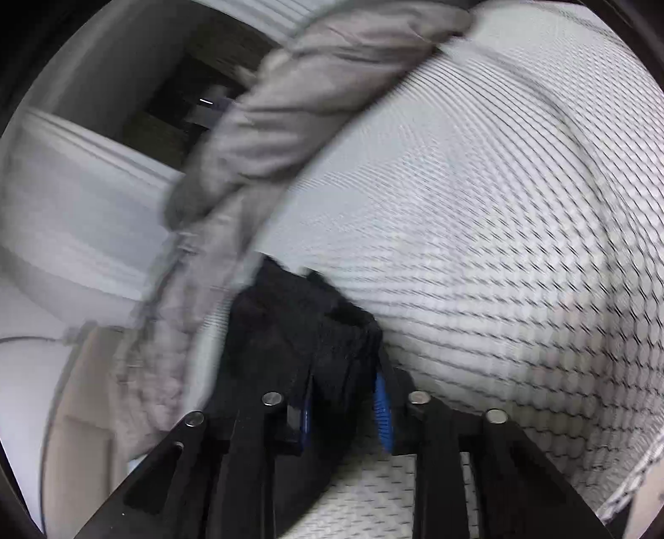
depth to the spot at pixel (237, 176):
60.6 cm
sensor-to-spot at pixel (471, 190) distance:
19.0 cm
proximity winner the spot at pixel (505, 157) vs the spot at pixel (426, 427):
the spot at pixel (426, 427)
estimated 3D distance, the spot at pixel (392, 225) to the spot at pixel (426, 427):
21.6 cm
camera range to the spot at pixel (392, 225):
25.5 cm
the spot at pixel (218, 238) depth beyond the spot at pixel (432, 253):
47.8 cm
